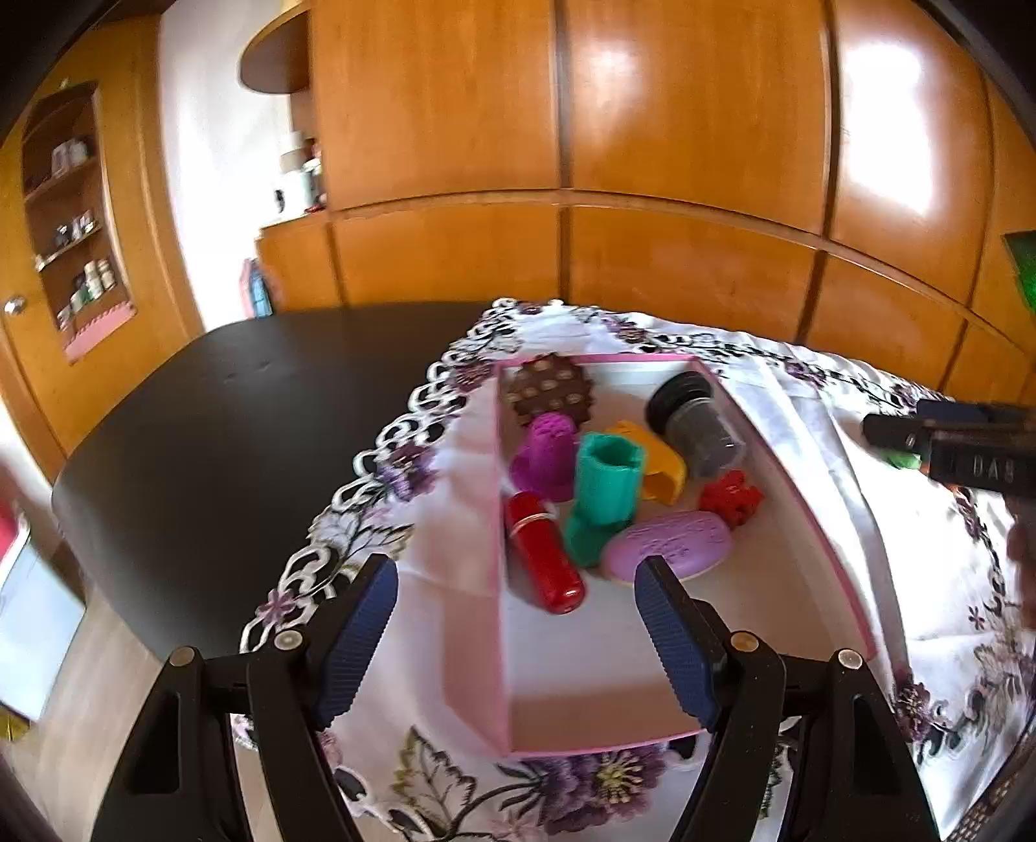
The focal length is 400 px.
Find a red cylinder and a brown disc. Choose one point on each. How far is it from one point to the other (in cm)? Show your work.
Red cylinder: pixel (541, 557), depth ≈ 19.7 cm
Brown disc: pixel (551, 385), depth ≈ 27.5 cm
Gap across the image ≈ 10.1 cm
Depth gap = 27.5 - 19.7 = 7.8 cm
Distance = √(gap across the image² + depth gap²) = √(10.1² + 7.8²) = 12.8 cm
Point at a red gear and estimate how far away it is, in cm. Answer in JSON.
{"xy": [732, 496], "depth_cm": 22.5}
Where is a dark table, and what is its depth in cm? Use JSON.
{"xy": [214, 453], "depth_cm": 32.4}
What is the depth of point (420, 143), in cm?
43.0
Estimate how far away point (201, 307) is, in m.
1.33
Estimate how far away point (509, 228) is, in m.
0.50
